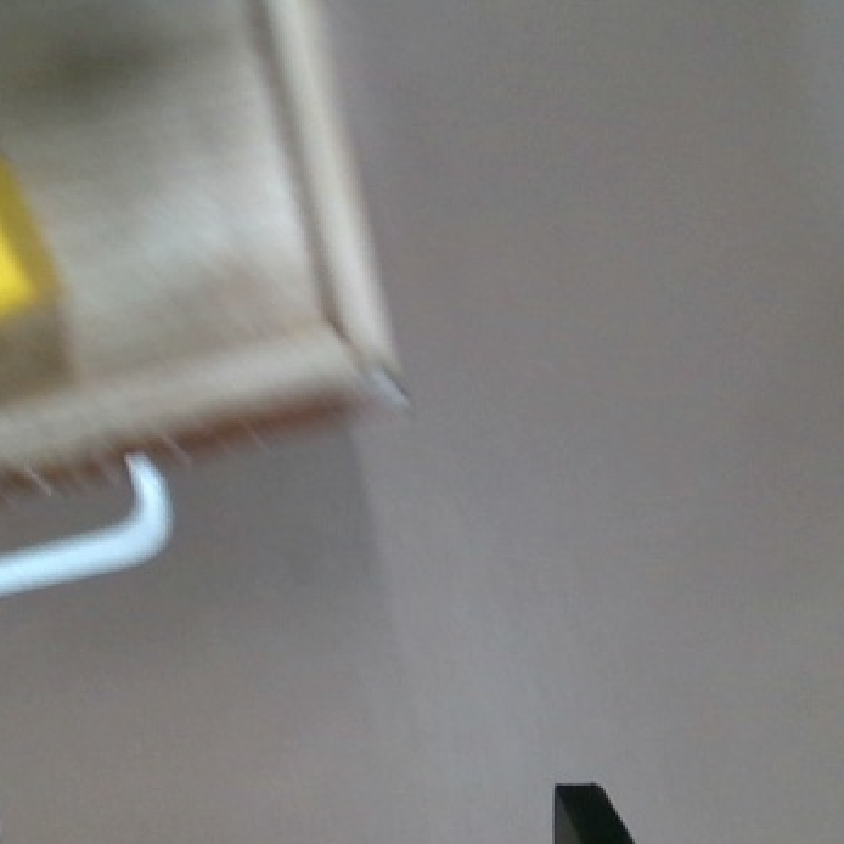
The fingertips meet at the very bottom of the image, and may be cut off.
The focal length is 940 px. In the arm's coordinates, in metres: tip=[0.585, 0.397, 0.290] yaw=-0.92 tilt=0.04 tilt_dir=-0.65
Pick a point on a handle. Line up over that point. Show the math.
Handle: pixel (125, 543)
Going straight down, the gripper lands at: (289, 523)
Gap right in the picture ~ -0.053 m
Gap up in the picture ~ 0.016 m, after correcting for the viewing angle (in raw pixels, the point is below the landing spot)
Picture right, in the arm's axes = (cos(yaw), sin(yaw)) = (cos(-0.92), sin(-0.92)) = (0.606, -0.796)
Picture up, in the arm's axes = (-sin(yaw), cos(yaw)) = (0.796, 0.606)
Move = gap right * picture right + gap up * picture up = -0.053 * (0.606, -0.796) + 0.016 * (0.796, 0.606) = (-0.019, 0.052) m
New position = tip + move = (0.585, 0.397) + (-0.019, 0.052) = (0.566, 0.449) m
Length of the move = sqrt((-0.019)**2 + 0.052**2) = 0.055 m
Lined up already (within 0.02 m)? 0.055 >= 0.02, so no
